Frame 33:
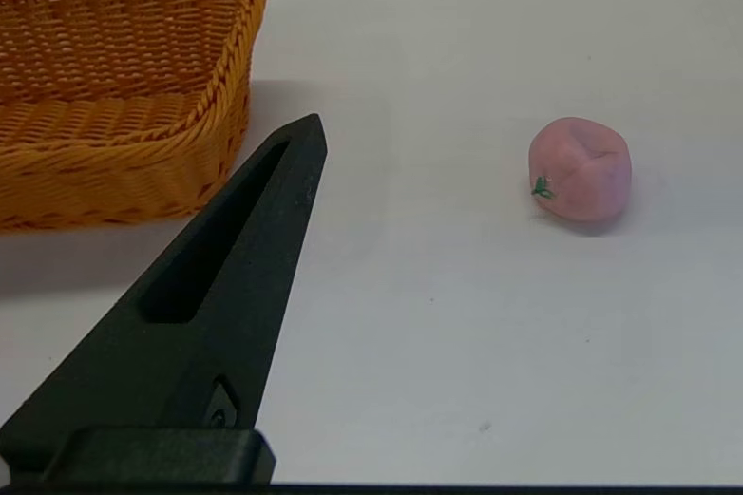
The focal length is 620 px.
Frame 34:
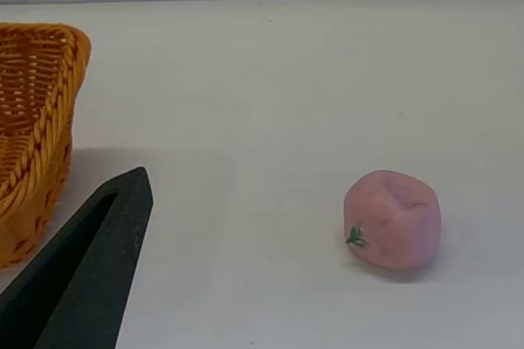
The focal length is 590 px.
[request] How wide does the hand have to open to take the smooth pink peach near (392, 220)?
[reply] 0.061 m.
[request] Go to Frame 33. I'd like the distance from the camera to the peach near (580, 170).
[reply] 0.353 m.
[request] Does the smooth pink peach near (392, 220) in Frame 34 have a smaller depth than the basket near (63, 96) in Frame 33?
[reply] Yes.
